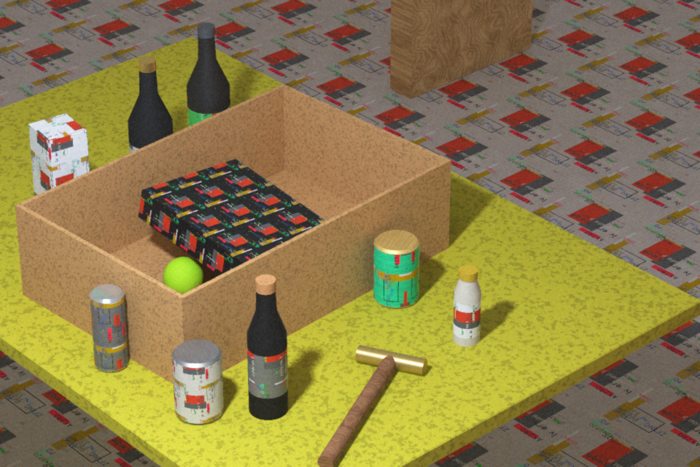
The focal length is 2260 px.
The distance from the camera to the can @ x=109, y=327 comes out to 3.48 metres.
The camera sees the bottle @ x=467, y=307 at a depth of 3.55 metres.
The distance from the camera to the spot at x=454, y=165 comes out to 5.50 metres.
